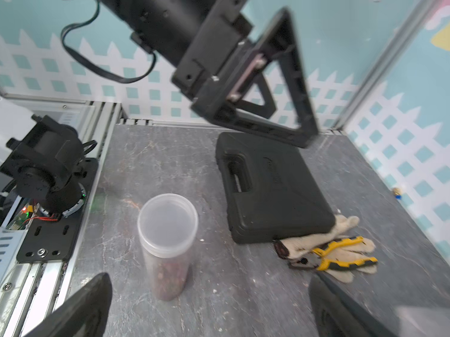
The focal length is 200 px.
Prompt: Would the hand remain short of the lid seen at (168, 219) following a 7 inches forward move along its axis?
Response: Nope.

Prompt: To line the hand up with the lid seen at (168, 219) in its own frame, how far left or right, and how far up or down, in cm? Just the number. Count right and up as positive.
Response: -4.1, -3.1

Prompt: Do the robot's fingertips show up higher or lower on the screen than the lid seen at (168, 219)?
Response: Lower.

